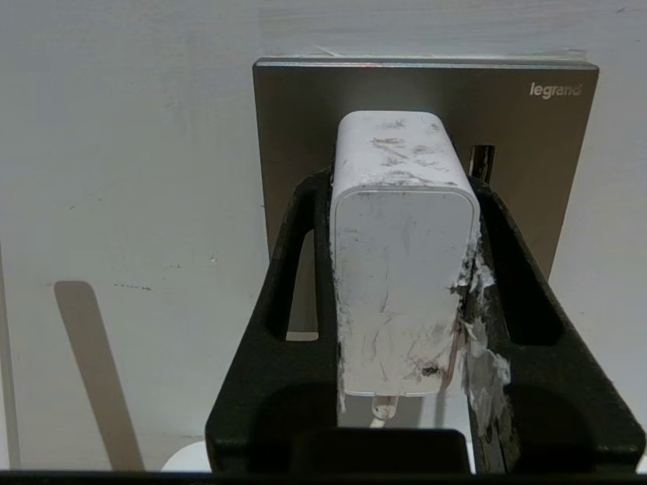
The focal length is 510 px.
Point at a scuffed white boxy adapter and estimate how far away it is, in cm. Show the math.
Position in the image: (399, 253)
Opposite edges: (332, 267), (466, 267)
Apparent size = 466 - 332 = 134 px
Physical size ≈ 2.7 cm
Depth = focal length · physical size / apparent size = 510 · 2.7 / 134 = 10.3 cm
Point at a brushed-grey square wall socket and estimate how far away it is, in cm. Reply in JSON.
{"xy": [535, 152], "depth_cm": 14.3}
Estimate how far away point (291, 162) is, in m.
0.144
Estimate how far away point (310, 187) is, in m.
0.119
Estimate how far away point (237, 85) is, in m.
0.144
